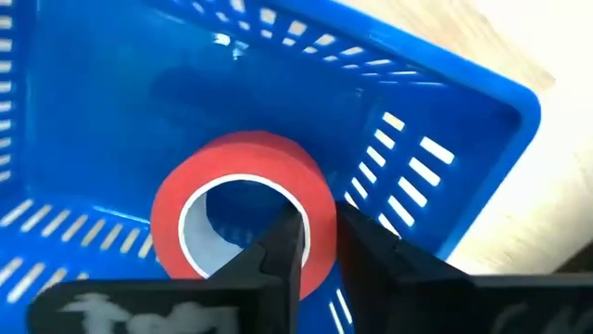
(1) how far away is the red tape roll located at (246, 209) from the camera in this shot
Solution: Looks like 14.1cm.
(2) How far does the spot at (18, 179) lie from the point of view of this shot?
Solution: The depth is 12.6cm.
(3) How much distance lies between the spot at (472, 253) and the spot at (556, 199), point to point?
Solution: approx 4.8cm
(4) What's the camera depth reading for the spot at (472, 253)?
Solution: Around 16.0cm.
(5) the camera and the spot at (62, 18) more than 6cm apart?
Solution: yes
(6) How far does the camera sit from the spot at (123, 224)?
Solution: I'd say 13.9cm.
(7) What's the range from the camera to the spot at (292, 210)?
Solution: Somewhere near 9.5cm.
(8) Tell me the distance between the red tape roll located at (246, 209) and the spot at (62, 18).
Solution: Best guess: 9.9cm.
